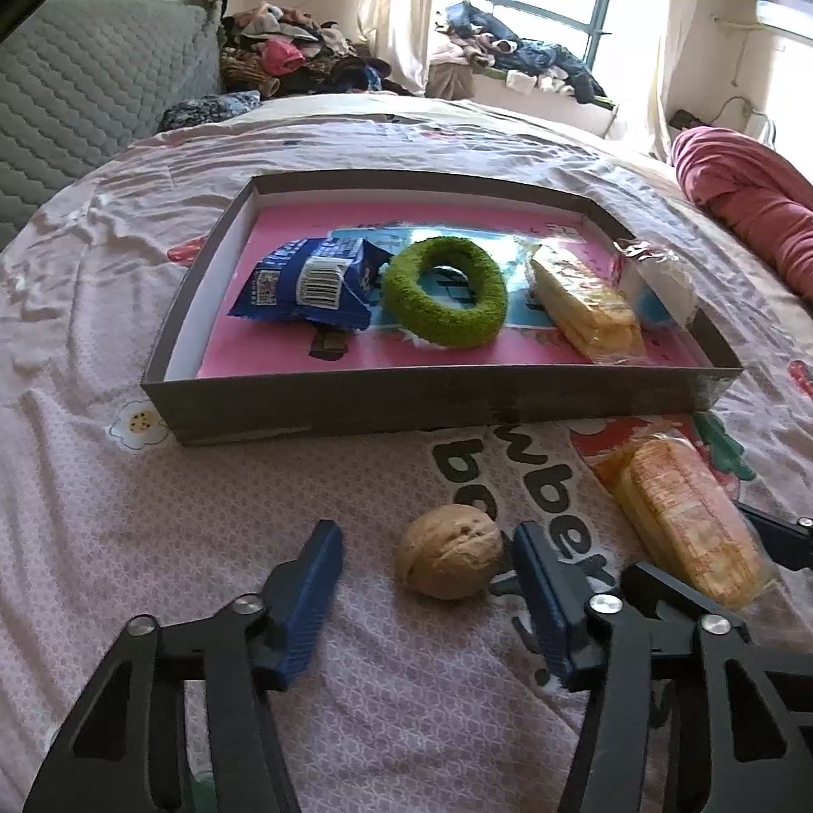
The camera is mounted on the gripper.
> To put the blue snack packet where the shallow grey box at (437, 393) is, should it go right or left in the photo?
Right.
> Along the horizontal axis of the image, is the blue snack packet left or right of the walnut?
Left.
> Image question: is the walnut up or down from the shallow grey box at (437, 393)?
Down.
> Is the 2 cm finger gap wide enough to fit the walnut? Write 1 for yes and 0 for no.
0
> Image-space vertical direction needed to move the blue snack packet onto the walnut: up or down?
Down.
